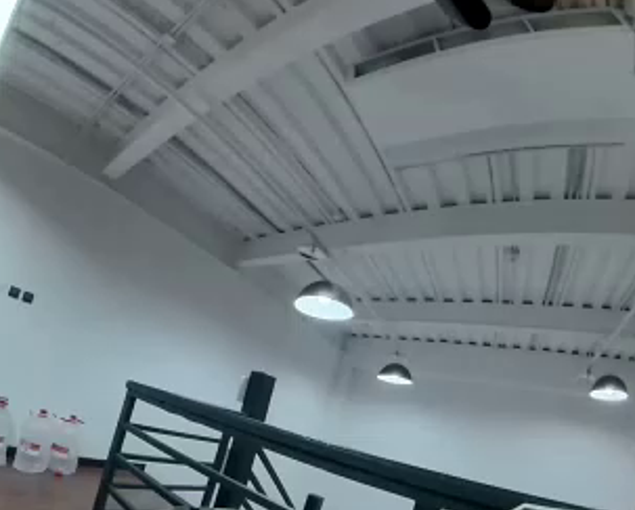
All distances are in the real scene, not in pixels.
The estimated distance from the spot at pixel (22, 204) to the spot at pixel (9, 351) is 111 cm.
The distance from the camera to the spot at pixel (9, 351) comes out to 140 cm.
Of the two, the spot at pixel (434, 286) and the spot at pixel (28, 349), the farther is the spot at pixel (434, 286).
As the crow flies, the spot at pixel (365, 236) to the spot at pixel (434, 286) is 134 cm.
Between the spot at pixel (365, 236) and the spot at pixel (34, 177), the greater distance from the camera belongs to the spot at pixel (365, 236).
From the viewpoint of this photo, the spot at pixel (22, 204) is 170 cm away.
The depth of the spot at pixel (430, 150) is 239 cm.
